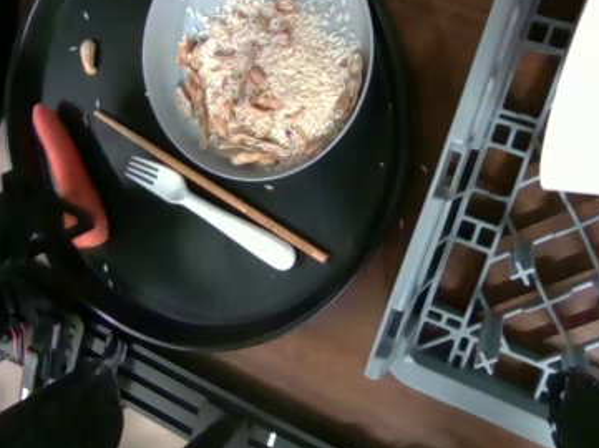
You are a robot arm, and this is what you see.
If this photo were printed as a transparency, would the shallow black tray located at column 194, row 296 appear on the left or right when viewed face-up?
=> left
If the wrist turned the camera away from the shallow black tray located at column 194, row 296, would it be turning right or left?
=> right
